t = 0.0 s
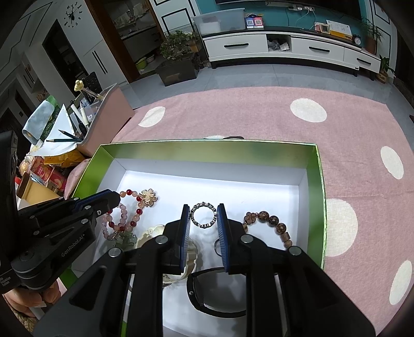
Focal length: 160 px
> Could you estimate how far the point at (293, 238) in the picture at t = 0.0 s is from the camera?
Roughly 133 mm from the viewpoint.
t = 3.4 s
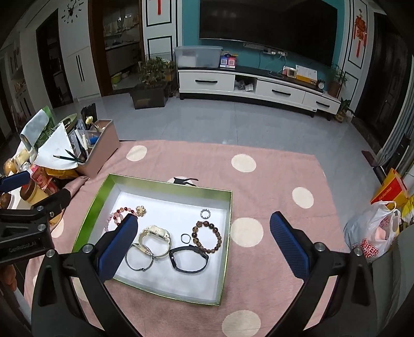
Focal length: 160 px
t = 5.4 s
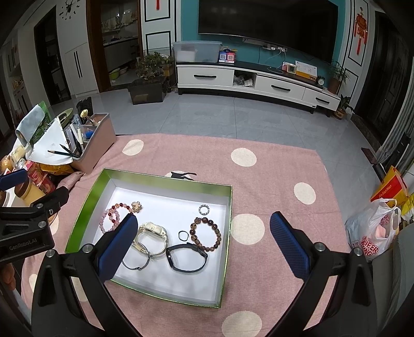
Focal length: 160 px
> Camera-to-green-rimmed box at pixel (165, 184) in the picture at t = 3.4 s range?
306 mm, roughly.
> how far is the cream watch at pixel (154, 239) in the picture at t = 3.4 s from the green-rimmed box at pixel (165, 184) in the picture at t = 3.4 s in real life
The distance is about 116 mm.
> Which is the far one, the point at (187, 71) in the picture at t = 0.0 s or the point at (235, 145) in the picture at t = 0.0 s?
My answer is the point at (187, 71) in the picture at t = 0.0 s.
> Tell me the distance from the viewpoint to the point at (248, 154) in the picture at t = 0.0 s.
I'd estimate 142 mm.
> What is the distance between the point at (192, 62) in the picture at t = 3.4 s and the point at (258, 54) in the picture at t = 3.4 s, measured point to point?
Approximately 805 mm.
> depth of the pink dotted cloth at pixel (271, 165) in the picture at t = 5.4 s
The camera is 410 mm from the pink dotted cloth at pixel (271, 165) in the picture at t = 5.4 s.
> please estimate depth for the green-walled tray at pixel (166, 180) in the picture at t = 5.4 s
Depth: 292 mm.
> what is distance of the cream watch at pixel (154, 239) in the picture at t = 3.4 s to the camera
292 mm.
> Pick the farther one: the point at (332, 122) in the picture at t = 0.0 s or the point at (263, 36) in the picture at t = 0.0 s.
That would be the point at (263, 36) in the picture at t = 0.0 s.
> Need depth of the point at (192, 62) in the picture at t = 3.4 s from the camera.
The depth is 1386 mm.
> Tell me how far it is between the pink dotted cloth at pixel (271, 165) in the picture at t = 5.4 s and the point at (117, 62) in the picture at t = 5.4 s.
Just about 3361 mm.
